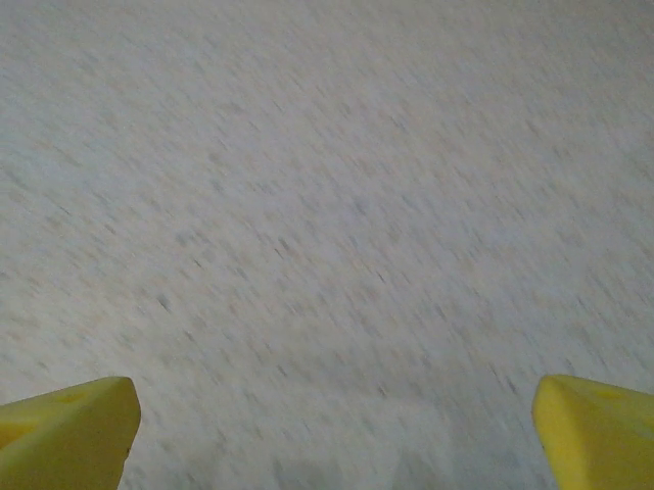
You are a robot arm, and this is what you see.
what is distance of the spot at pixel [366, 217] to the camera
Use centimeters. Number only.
20.0
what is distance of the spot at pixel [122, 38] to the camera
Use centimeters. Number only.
27.2
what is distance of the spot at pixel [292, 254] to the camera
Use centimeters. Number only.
18.6
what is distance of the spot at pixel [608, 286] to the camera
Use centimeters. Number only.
18.8
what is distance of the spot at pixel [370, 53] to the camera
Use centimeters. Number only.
28.1
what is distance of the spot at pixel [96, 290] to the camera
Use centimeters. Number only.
17.0
